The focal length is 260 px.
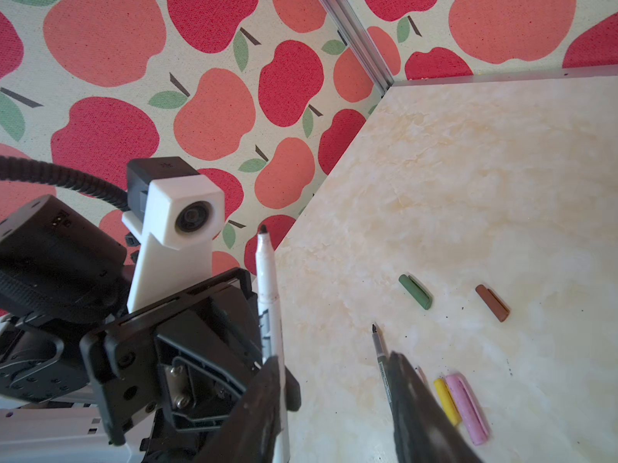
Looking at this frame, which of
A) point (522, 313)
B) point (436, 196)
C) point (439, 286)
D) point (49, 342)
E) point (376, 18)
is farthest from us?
point (376, 18)

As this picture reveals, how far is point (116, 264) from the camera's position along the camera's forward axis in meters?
0.210

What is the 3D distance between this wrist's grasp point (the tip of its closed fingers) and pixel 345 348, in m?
0.333

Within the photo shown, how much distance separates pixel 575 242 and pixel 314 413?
1.281 ft

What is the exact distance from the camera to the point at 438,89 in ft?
1.664

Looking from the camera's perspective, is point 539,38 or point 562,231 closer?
point 562,231

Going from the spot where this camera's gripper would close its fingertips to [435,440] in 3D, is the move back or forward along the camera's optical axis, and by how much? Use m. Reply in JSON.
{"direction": "back", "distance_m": 0.038}

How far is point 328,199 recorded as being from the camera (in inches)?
24.15

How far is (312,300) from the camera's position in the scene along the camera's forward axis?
19.78 inches

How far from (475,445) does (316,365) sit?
0.775 ft

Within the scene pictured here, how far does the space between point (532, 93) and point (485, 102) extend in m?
0.067

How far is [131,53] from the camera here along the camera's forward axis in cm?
48.6

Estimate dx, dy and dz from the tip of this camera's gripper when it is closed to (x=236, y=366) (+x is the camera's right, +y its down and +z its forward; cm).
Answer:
(-4.5, 1.9, 4.5)

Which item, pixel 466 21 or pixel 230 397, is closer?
pixel 230 397

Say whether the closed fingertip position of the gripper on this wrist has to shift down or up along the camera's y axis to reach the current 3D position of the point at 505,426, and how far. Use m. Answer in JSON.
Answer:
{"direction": "down", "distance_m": 0.128}

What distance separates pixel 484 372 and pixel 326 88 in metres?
0.637

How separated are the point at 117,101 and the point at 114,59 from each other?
0.211ft

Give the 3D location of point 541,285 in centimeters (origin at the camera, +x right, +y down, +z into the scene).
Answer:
(24.9, 5.5, 25.6)

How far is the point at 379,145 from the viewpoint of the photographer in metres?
0.566

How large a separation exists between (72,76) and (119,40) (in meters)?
0.097

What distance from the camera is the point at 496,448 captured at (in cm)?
23.4

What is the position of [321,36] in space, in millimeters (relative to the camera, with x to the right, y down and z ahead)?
(31, -439, 601)

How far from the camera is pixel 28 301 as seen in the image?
0.610ft

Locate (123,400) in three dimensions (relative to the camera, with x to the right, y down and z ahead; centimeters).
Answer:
(-10.0, 8.6, 15.6)

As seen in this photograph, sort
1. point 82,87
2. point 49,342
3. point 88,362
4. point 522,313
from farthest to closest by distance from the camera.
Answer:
point 82,87, point 522,313, point 49,342, point 88,362

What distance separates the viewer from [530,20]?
1.110 feet

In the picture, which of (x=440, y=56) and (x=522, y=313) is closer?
(x=522, y=313)
